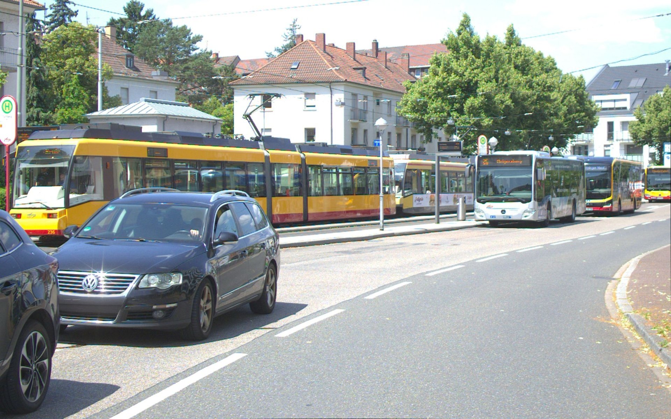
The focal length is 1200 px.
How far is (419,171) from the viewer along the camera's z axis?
199ft

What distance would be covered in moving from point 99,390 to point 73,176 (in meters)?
25.4

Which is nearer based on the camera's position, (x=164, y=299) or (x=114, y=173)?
(x=164, y=299)

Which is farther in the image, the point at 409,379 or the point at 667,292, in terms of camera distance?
the point at 667,292

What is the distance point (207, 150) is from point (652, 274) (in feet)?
63.5

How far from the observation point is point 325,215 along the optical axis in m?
48.2

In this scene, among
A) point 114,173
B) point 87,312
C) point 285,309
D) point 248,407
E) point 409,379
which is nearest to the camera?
point 248,407

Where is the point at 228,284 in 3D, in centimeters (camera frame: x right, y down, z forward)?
(-111, 83, 1266)

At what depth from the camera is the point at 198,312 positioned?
1182 cm

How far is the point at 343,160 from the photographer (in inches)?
1973

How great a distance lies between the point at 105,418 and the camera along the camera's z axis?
7.86m

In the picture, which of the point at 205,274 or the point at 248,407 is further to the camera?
the point at 205,274

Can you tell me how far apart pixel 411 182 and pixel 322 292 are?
4419cm

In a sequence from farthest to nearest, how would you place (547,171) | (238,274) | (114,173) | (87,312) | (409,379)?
1. (547,171)
2. (114,173)
3. (238,274)
4. (87,312)
5. (409,379)

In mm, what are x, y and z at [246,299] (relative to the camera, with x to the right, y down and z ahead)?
(-959, 1033, 13199)

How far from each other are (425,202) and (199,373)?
5149cm

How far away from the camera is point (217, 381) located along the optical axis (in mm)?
9405

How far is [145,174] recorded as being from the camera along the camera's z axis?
131ft

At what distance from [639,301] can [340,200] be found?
33111mm

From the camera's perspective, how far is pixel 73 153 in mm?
33185

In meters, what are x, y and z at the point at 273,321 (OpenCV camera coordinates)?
(-0.68, 1.32, 13.70)

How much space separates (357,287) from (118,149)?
17.1 meters

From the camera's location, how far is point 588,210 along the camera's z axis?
55385 millimetres
